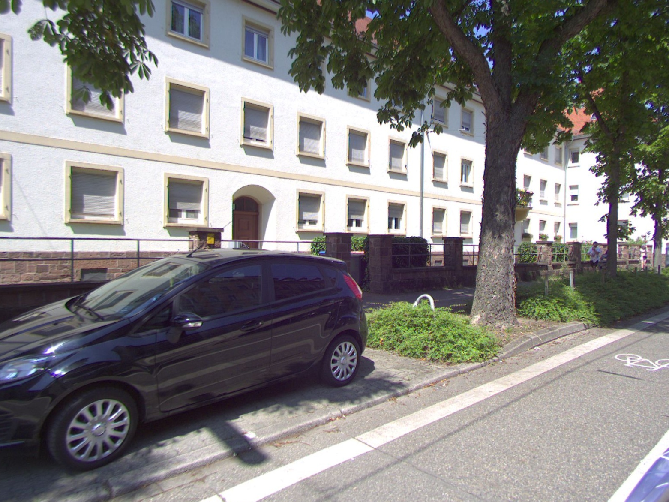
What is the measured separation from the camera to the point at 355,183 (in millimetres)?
19351

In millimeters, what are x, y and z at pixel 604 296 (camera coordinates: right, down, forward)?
(6331, 1013, 10036)

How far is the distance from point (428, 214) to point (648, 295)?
12.5 metres

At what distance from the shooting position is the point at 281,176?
16727 mm

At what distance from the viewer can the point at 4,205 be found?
36.3 ft

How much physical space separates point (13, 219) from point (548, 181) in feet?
109

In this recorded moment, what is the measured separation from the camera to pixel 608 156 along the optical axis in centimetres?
1426

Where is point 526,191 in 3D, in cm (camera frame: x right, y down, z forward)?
(1267, -379, 2814)

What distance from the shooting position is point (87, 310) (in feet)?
11.6

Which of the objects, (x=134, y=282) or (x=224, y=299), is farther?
(x=224, y=299)

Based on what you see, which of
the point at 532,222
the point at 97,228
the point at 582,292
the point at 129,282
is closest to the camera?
the point at 129,282

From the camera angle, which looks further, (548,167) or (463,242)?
(548,167)

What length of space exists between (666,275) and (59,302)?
17.7m

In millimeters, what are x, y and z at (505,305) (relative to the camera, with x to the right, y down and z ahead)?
(3041, 922, 7608)

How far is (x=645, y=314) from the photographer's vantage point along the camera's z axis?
985cm

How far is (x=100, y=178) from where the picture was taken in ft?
41.6

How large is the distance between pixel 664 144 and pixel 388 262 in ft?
38.2

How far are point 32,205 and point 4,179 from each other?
858 mm

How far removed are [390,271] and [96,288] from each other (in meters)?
8.71

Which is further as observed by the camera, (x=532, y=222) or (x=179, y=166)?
(x=532, y=222)

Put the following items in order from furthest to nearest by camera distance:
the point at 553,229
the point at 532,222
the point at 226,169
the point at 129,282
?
1. the point at 553,229
2. the point at 532,222
3. the point at 226,169
4. the point at 129,282

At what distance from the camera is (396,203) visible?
2143 centimetres

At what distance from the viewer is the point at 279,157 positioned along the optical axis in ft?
54.6
